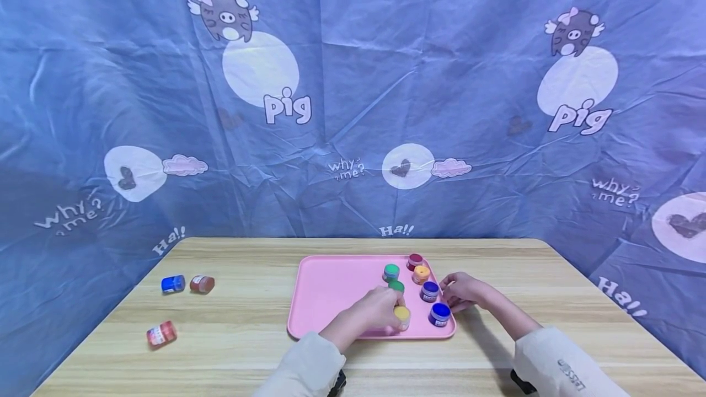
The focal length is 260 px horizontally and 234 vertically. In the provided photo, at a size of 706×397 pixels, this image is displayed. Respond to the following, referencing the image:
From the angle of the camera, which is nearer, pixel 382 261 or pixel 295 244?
pixel 382 261

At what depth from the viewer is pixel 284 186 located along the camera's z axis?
2.049 ft

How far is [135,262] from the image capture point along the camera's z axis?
0.546 metres

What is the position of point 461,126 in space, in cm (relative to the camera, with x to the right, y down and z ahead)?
(25.0, -17.8, 56.2)

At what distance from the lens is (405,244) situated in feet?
2.258

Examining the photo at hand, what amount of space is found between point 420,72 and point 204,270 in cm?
65.8

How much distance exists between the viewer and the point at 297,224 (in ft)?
2.277

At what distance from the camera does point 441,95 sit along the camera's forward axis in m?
0.531

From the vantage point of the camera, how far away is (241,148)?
55.4 centimetres

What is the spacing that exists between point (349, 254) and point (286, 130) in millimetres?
358

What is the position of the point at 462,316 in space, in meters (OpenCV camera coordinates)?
(0.218, 0.249, 0.486)

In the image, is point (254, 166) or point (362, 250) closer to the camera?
point (254, 166)

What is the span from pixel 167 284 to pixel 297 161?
0.388 metres

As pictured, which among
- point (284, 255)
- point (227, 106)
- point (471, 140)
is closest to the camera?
point (227, 106)

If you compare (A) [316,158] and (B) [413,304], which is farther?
(A) [316,158]

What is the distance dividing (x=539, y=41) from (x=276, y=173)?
0.591 m

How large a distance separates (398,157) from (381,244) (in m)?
0.264

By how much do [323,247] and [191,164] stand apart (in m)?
0.379

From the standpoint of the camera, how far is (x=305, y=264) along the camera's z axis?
0.595 meters

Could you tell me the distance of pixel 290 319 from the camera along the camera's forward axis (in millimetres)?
469

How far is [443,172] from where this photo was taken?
62.2 cm

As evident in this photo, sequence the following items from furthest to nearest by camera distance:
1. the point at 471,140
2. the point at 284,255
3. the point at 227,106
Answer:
the point at 284,255
the point at 471,140
the point at 227,106

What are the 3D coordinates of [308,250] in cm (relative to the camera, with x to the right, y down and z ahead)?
(-10.1, 14.8, 65.7)
